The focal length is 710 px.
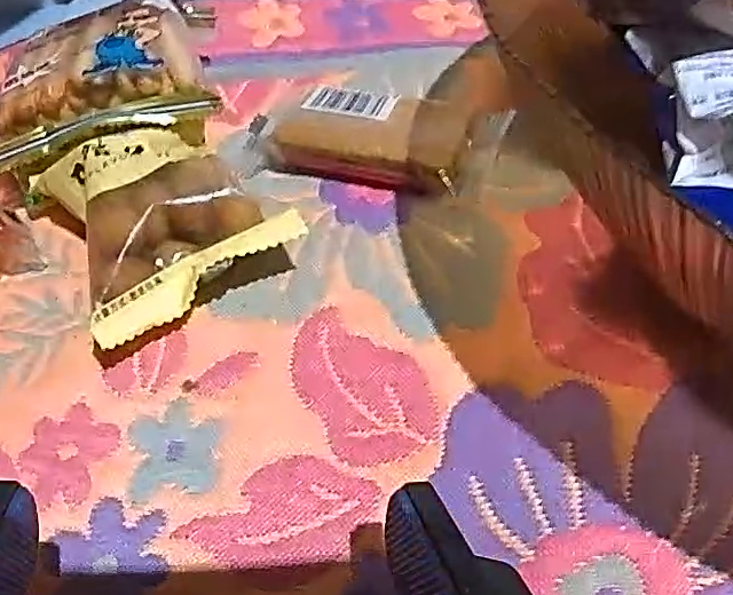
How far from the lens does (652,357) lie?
0.162m

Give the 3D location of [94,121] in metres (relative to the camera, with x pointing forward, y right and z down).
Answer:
(0.217, -0.089, -0.060)

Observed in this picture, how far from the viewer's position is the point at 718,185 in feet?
0.475

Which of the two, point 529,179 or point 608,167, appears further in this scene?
point 529,179

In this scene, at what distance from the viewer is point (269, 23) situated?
29.1 centimetres

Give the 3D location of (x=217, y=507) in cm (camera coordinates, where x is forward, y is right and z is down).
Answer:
(15.3, -3.3, 4.8)

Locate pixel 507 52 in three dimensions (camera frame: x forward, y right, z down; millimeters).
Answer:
(138, 31, -50)

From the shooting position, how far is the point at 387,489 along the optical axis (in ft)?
0.496

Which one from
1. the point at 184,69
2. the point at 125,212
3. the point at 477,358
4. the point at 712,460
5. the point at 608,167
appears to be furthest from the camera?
the point at 184,69

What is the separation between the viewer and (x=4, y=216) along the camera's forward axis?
21.6 centimetres

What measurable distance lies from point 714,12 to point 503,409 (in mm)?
116

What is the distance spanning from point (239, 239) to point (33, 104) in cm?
10.0

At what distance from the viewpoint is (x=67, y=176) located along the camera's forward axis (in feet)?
0.705

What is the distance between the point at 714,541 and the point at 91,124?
0.216 meters

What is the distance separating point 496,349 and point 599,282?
0.117ft

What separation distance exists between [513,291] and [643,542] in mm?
76

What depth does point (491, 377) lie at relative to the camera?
6.58 inches

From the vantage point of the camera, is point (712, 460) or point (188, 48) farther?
point (188, 48)

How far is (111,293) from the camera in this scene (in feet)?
0.613

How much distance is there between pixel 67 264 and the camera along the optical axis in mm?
219

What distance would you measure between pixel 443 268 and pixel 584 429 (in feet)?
0.206

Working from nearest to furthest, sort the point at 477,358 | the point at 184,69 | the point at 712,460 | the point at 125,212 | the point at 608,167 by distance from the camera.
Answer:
1. the point at 608,167
2. the point at 712,460
3. the point at 477,358
4. the point at 125,212
5. the point at 184,69
